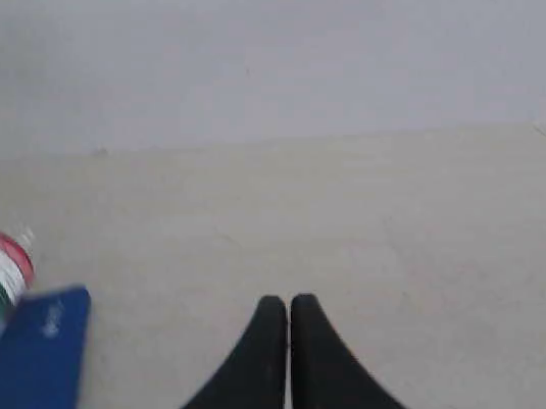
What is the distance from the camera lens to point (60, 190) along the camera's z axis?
0.60 meters

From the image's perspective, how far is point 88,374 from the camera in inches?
14.13

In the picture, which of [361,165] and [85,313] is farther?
[361,165]

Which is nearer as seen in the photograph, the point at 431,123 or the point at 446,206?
the point at 446,206

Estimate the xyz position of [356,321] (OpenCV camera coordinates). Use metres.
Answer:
(0.064, 0.089, 0.384)

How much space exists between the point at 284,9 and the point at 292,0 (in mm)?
14

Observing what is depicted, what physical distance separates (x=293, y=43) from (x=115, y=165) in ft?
0.89

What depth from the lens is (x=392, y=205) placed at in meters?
0.53

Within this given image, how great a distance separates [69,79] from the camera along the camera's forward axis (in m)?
0.65

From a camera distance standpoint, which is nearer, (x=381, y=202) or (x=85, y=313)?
(x=85, y=313)

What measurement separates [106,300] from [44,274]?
0.250 ft

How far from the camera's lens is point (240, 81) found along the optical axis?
0.66 meters

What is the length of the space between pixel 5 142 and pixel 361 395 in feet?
2.40

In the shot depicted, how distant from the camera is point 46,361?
35.0cm

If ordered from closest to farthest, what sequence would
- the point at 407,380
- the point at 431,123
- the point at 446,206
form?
1. the point at 407,380
2. the point at 446,206
3. the point at 431,123

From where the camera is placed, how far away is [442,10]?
61.2 cm

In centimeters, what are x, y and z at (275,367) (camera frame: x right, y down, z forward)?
(0.0, 2.7, 8.5)

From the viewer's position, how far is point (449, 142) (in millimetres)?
653

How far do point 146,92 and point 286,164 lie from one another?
0.21 meters

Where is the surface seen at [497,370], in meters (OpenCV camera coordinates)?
(0.150, 0.111, 0.337)

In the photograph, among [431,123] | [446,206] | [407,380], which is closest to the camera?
[407,380]

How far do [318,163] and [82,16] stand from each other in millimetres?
335

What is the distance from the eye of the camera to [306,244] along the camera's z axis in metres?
0.47
